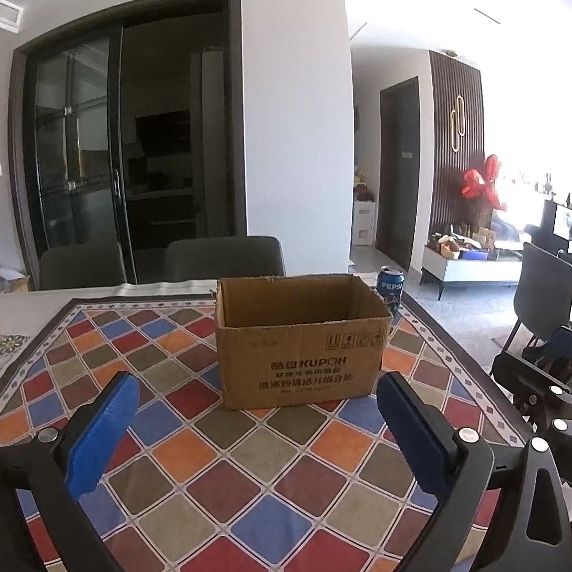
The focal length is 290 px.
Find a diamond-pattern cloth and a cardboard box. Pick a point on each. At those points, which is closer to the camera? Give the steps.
Diamond-pattern cloth: at (261, 491), depth ~ 28.8 cm
Cardboard box: at (300, 343), depth ~ 36.0 cm
Compare the depths: 28.8 < 36.0
Closer to the camera: diamond-pattern cloth
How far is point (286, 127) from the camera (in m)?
1.358
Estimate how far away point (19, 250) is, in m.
1.534
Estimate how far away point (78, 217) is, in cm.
161.4
